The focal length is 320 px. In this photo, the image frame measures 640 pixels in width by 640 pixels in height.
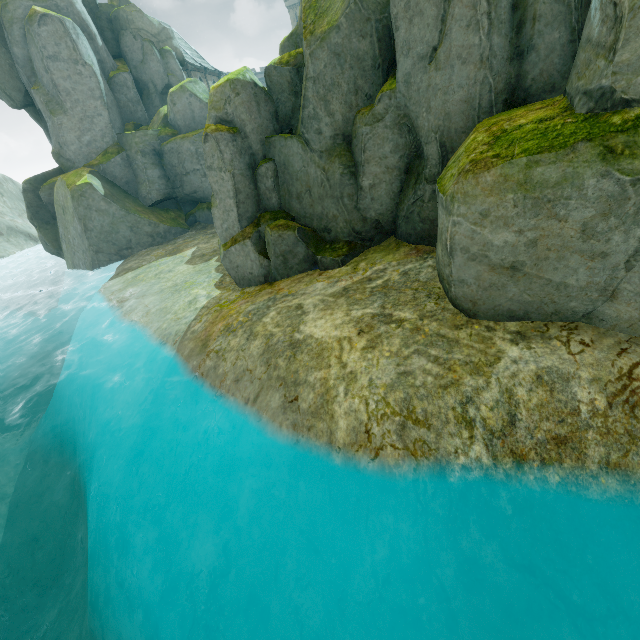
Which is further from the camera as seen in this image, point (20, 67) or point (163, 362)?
point (20, 67)

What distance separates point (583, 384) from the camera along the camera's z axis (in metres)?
4.41

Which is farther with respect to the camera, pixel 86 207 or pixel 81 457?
pixel 86 207

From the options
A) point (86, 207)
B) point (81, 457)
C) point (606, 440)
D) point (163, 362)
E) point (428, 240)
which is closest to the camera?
point (606, 440)

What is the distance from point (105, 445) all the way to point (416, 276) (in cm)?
943

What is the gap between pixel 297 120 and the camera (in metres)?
9.69

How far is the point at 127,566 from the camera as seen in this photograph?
682 centimetres

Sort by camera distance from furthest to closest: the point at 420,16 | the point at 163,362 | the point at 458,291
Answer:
the point at 163,362 → the point at 420,16 → the point at 458,291

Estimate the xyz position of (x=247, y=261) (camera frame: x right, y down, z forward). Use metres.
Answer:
(-2.38, -1.92, 10.49)

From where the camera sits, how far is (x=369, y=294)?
728cm

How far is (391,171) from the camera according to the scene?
798 cm

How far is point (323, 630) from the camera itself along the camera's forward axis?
485 cm

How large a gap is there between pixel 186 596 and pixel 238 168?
1030cm

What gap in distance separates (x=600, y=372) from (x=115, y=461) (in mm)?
10351

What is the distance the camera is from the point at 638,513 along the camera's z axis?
13.0ft

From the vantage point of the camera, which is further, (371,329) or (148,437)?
(148,437)

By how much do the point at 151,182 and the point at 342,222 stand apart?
19428 mm

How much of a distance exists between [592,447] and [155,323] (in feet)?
38.8

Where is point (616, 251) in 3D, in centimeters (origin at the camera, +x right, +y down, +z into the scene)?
(392, -90, 423)

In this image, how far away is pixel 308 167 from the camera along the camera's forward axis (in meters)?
9.19

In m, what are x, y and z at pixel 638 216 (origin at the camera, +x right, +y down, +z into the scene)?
(3.94, -1.28, 3.96)

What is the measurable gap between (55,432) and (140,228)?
13727 mm

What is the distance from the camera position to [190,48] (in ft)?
130
